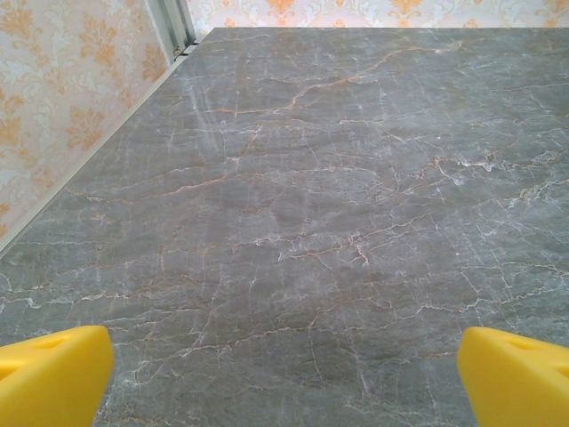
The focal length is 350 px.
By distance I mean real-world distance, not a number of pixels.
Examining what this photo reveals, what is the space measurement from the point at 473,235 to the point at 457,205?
23mm

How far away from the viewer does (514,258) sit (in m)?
0.18

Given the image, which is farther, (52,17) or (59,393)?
(52,17)

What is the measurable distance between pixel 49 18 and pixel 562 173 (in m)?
0.43

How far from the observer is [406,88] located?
301 millimetres

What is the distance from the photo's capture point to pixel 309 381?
0.16 m

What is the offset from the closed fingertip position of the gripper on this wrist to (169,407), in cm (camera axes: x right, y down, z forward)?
(-5.1, 5.3, 6.3)

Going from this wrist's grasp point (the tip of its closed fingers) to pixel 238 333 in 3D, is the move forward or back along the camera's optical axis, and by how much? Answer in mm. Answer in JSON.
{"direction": "forward", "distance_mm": 82}

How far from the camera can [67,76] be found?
1.124 ft

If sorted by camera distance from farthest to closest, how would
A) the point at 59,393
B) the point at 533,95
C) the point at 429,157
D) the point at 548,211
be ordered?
the point at 533,95 > the point at 429,157 > the point at 548,211 > the point at 59,393

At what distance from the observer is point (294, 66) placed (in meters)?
0.35

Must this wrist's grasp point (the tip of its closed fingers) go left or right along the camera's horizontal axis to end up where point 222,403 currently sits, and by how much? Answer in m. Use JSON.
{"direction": "left", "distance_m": 0.027}

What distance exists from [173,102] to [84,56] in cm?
11.9

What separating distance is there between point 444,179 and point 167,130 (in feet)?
0.73

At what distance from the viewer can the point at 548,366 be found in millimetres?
69

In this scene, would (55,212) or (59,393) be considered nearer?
(59,393)

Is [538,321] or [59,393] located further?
[538,321]

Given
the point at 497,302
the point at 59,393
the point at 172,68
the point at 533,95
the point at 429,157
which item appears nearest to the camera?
the point at 59,393

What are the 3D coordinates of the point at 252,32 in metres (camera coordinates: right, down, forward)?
(-0.033, -0.218, 0.417)

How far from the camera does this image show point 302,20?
418 mm

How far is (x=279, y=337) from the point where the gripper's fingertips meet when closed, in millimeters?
83

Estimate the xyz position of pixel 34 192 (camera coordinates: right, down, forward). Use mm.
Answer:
(-234, -21, 329)

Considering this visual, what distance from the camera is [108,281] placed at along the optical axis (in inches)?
8.10

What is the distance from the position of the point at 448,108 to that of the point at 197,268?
0.23 meters

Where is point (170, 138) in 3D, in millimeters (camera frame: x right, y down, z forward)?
(-92, -64, 293)

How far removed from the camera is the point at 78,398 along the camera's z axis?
79 millimetres

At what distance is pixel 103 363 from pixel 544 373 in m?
0.10
